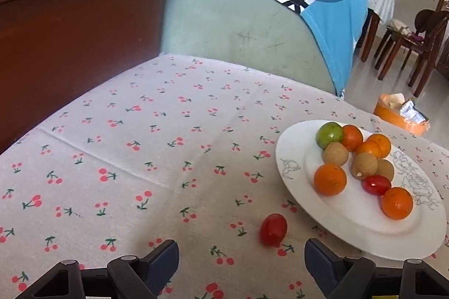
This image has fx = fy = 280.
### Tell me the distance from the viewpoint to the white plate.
23.1cm

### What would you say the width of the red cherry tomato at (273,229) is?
1.9cm

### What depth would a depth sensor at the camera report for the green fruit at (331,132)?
28.9cm

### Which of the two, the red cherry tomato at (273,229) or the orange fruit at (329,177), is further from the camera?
the orange fruit

